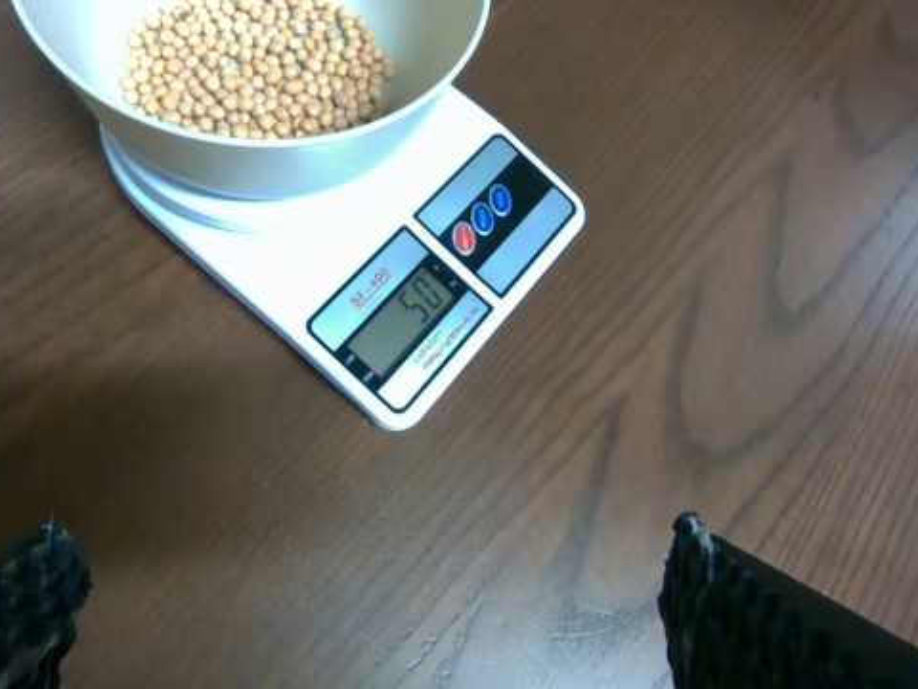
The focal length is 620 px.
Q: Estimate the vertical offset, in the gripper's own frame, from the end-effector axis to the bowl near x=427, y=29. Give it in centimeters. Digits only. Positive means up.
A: 7.6
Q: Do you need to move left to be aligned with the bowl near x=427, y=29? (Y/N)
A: N
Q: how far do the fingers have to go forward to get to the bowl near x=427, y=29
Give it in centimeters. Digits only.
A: 21.7
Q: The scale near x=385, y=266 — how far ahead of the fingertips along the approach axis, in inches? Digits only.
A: 7.5
